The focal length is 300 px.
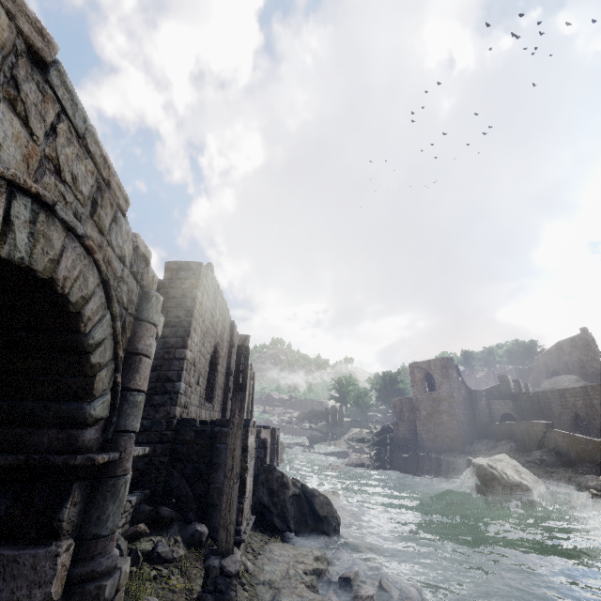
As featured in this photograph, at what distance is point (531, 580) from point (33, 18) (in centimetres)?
2060

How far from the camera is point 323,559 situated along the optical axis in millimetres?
9570

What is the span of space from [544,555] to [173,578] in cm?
1853

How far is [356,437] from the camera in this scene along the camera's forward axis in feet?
161

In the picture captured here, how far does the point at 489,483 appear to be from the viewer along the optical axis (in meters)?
20.7

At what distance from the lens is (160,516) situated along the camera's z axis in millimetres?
7559

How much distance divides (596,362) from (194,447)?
81.0m

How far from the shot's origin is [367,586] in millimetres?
8555

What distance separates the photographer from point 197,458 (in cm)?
893

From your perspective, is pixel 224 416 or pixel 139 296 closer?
pixel 139 296

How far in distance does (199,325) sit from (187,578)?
7.12 meters

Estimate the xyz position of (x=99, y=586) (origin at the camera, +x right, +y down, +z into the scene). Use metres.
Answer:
(-2.66, 3.78, 3.97)

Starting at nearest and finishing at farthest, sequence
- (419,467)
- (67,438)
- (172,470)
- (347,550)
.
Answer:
(67,438) → (172,470) → (347,550) → (419,467)

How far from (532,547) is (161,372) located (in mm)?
20854

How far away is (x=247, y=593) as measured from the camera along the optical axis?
704cm

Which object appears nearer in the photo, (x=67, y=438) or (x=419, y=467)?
(x=67, y=438)

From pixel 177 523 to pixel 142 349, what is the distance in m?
5.41

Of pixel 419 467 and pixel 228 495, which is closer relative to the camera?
pixel 228 495

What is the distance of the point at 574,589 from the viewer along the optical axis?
464 inches

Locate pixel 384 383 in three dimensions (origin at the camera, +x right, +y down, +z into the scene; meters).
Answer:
(21.01, 20.78, 75.12)

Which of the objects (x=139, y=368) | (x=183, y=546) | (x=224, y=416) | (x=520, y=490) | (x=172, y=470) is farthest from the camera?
(x=520, y=490)

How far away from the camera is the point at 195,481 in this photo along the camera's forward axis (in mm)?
8695

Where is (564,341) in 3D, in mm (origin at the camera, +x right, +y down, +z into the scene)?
(56795, 8776, 64562)
